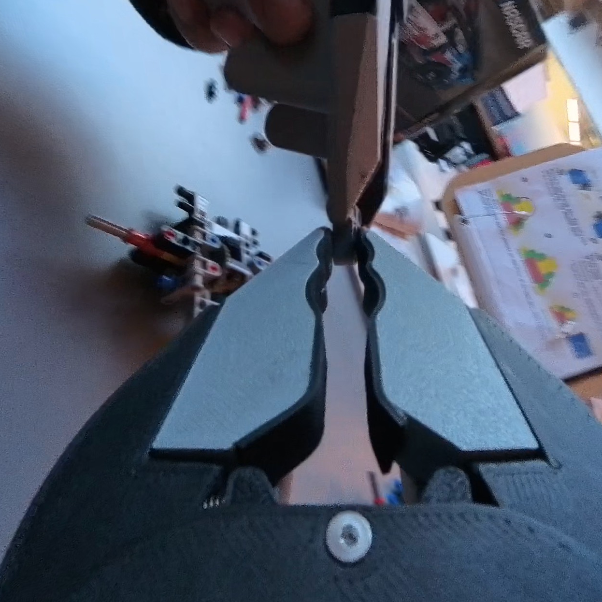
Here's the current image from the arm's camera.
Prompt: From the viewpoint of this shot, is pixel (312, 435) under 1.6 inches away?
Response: No.

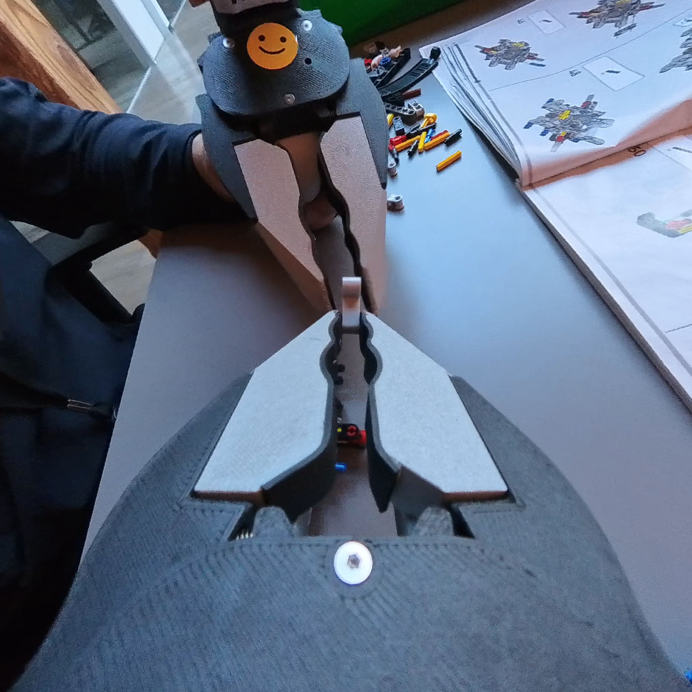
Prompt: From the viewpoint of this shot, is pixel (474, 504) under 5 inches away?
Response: Yes.

